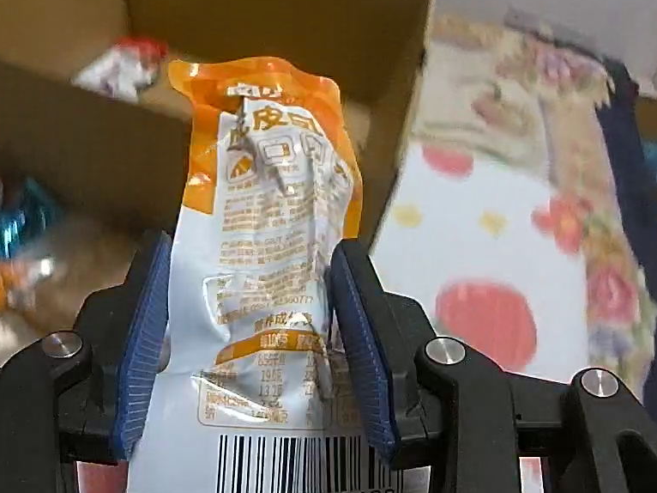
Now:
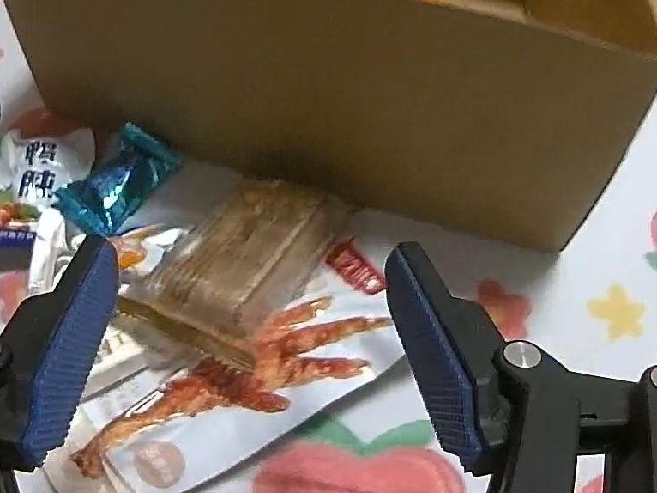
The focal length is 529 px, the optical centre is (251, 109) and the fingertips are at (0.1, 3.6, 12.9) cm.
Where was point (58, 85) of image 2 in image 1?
out of view
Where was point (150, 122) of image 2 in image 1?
[44, 179]
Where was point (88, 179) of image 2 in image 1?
out of view
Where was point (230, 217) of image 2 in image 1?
[88, 258]
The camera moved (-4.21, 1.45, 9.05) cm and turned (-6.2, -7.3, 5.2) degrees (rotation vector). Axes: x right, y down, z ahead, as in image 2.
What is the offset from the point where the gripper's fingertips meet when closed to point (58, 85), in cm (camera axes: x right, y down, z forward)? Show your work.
Match in image 1: out of view, so can't triangulate
Depth by eye ≈ 28.8 cm
Right of the camera ≈ -11.0 cm
Down from the camera ≈ -1.4 cm
Offset = (right, down, depth) - fingertips = (-11.0, -1.4, 28.8) - (0.1, 3.6, 12.9) = (-11.1, -5.0, 15.9) cm
Between the fingers? no
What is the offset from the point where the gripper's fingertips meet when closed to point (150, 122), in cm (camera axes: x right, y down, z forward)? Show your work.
Match in image 1: (44, 179)
Lens distortion: too large to triangulate
Depth by eye ≈ 27.3 cm
Right of the camera = (x - centre x) × depth / focal length = (150 - 251) × 27.3 / 529 = -5.2 cm
Down from the camera = (y - centre y) × depth / focal length = (122 - 109) × 27.3 / 529 = 0.7 cm
Offset = (right, down, depth) - fingertips = (-5.2, 0.7, 27.3) - (0.1, 3.6, 12.9) = (-5.3, -2.9, 14.4) cm
Between the fingers? no
